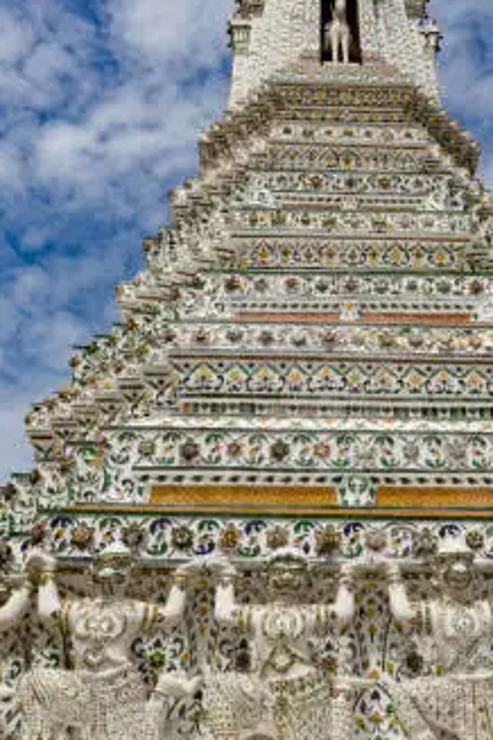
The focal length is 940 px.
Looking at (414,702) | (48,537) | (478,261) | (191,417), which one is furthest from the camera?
(478,261)

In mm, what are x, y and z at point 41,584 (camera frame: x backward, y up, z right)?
(-8014, -1744, -1659)

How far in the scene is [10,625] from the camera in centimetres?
792

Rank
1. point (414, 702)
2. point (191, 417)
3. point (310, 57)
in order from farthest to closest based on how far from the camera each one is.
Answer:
point (310, 57) > point (191, 417) > point (414, 702)

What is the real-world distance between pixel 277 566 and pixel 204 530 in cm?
93

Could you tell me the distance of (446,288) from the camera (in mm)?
12550

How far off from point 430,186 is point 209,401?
6284 mm

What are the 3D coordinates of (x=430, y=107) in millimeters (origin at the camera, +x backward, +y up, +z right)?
(-18051, 5190, 3635)

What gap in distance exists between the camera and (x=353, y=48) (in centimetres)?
2225

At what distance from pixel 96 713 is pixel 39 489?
122 inches

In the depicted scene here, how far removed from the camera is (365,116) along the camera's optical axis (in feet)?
56.2

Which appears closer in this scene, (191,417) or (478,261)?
(191,417)

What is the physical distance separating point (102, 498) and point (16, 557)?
1090 millimetres

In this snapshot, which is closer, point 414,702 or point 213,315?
point 414,702

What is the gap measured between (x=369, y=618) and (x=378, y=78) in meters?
12.5

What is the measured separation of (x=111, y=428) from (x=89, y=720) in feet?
11.0

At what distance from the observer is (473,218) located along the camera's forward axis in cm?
1416

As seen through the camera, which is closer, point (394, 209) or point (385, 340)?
point (385, 340)

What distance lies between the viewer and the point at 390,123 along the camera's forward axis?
55.8ft

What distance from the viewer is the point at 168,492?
365 inches

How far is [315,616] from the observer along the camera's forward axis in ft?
25.1

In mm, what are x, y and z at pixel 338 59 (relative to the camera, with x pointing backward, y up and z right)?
(-21582, 7293, 2144)

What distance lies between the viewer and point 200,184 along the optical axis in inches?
707
